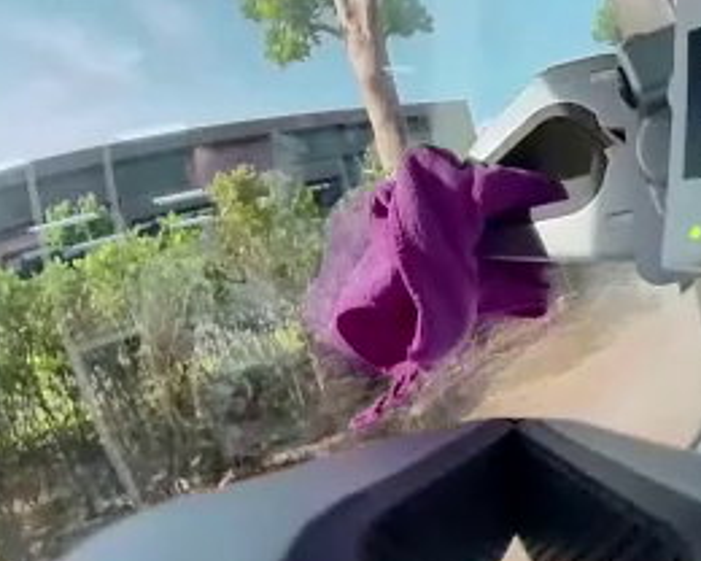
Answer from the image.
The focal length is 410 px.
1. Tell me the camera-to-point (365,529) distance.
Depth: 66 millimetres.
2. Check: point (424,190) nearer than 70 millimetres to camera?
Nope.
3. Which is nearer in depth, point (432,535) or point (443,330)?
Point (432,535), by the look of it.
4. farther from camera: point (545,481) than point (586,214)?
Nope.
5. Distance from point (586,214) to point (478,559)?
Best guess: 131 millimetres.
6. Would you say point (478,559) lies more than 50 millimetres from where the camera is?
Yep.
